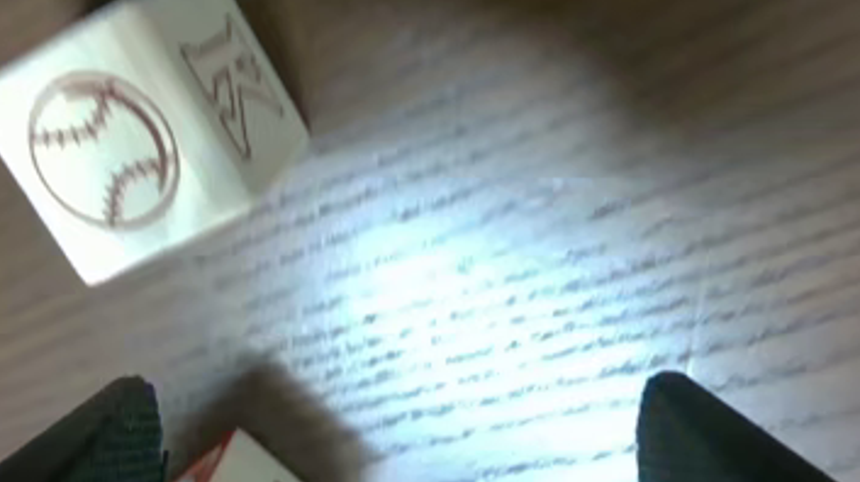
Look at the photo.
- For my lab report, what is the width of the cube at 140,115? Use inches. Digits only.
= 1.5
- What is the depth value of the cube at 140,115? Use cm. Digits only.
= 9.9
